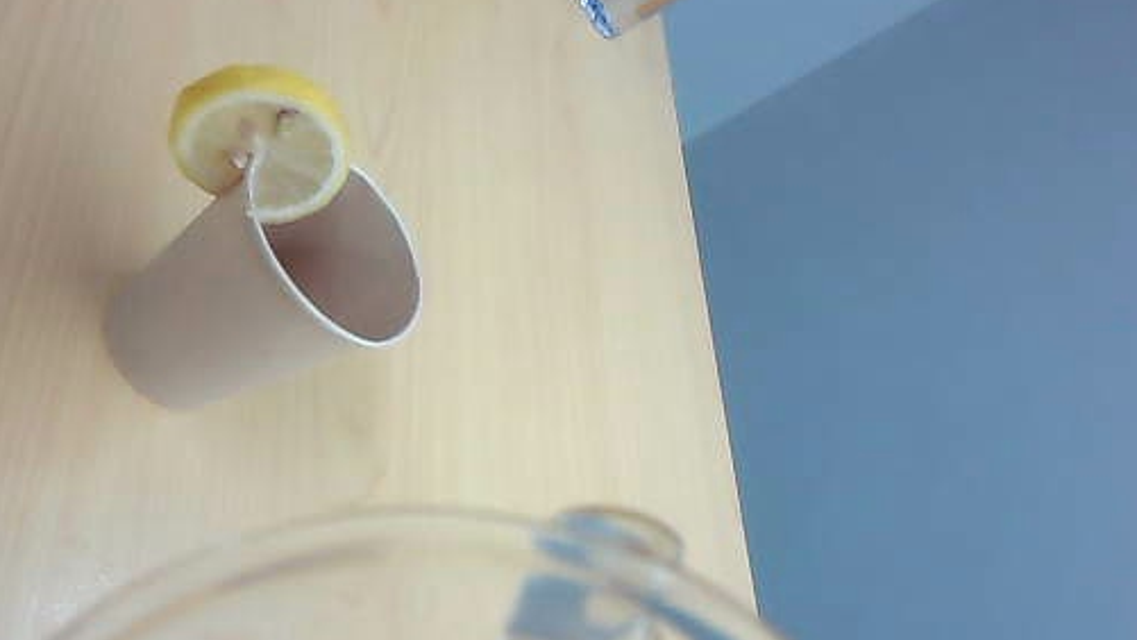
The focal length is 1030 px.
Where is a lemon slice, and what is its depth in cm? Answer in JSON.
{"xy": [253, 121], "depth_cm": 31.8}
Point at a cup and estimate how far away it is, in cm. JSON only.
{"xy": [241, 302], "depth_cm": 32.7}
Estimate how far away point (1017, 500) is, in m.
1.67
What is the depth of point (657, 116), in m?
0.94
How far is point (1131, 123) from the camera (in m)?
1.87
